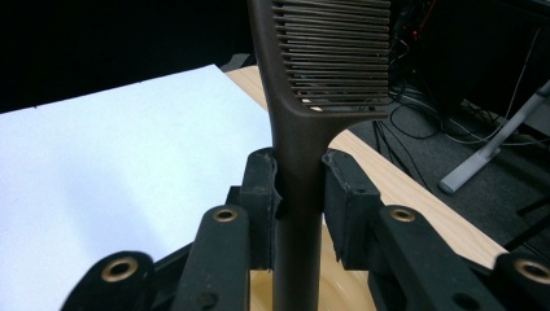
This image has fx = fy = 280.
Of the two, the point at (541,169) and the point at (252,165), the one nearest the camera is the point at (252,165).
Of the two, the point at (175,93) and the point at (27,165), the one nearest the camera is the point at (27,165).
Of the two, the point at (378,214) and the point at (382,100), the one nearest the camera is the point at (378,214).
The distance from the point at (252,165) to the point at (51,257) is 23.1 centimeters.
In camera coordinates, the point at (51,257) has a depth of 22.4 centimeters.
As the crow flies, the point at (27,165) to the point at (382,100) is 34.2 centimeters.
